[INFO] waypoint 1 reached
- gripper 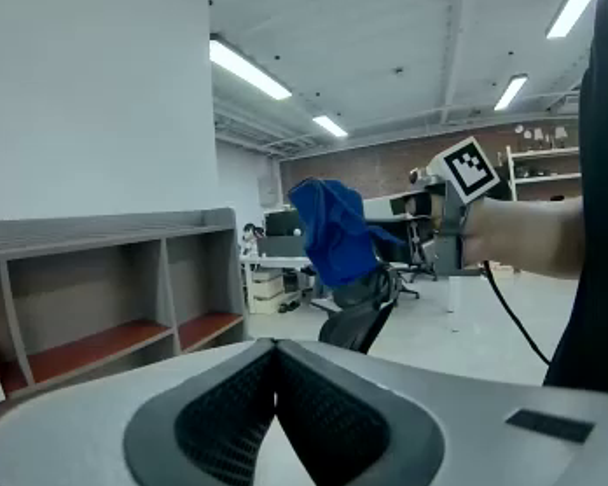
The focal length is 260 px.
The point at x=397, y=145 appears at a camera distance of 4.62 m.
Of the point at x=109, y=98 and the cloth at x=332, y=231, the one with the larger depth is the point at x=109, y=98.
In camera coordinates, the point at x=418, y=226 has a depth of 0.33 m.
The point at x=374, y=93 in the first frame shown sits 3.54 m from the camera.
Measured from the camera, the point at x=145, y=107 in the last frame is 0.58 m away.
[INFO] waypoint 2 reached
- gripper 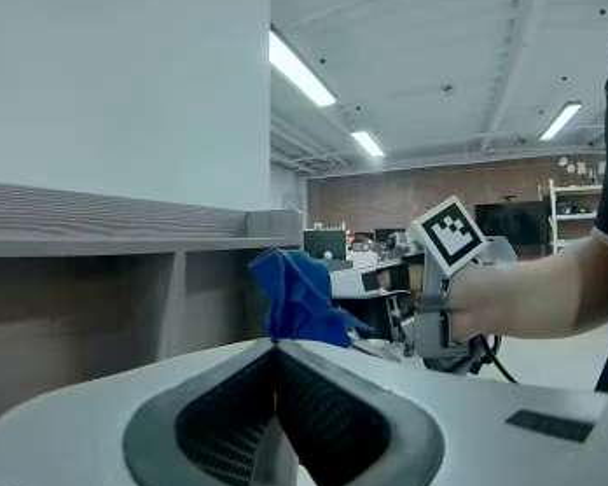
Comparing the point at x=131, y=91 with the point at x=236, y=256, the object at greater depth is the point at x=236, y=256.
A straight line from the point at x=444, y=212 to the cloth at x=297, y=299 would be 0.18 m long.
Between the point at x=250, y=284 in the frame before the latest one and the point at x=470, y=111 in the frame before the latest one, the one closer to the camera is the point at x=250, y=284 in the frame before the latest one.
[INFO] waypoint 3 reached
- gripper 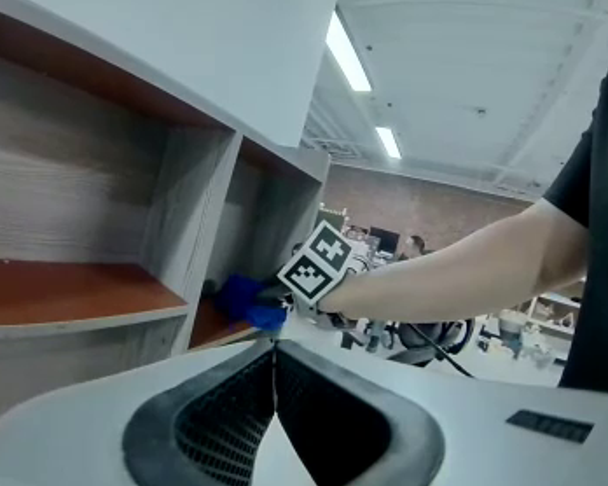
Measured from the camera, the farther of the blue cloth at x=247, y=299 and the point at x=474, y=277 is the blue cloth at x=247, y=299.
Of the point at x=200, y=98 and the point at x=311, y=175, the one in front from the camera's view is the point at x=200, y=98.
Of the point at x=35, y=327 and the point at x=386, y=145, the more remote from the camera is the point at x=386, y=145.
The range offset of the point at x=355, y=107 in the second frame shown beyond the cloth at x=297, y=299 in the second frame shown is 3.01 m.
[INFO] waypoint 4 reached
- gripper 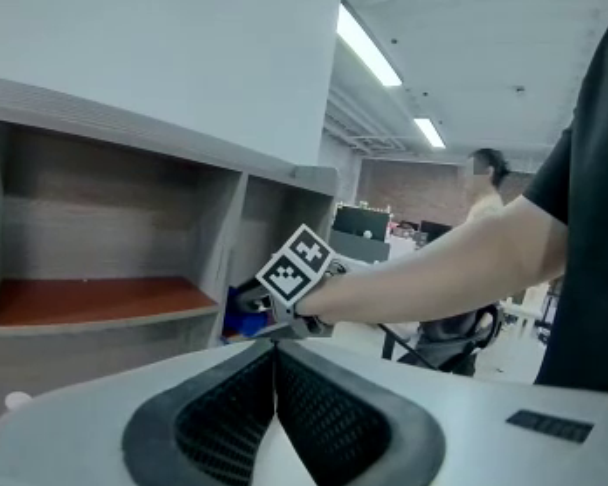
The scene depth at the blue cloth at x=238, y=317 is 0.44 m.
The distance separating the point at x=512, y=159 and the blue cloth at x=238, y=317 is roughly 5.39 m.
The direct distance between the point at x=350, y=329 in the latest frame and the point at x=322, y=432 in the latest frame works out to 2.69 m.
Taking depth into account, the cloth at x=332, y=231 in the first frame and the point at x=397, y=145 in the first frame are 4.96 m apart.
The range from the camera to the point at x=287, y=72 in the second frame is 1.74 m.
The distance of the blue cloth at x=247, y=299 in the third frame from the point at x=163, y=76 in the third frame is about 0.37 m.
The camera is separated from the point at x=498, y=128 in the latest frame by 3.43 m.
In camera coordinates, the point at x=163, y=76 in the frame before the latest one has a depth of 0.17 m.
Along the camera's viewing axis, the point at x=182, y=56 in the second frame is 0.36 m out.
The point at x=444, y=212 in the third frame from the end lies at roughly 0.26 m from the camera.
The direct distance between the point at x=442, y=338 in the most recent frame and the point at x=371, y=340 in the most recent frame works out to 1.92 m.
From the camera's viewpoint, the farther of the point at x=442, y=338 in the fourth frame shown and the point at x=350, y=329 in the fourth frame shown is the point at x=350, y=329 in the fourth frame shown.
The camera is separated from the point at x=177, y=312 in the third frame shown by 0.27 m.
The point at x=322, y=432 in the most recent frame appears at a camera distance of 0.09 m.
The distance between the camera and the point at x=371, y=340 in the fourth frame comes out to 2.43 m.
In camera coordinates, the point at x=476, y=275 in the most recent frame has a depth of 0.29 m.
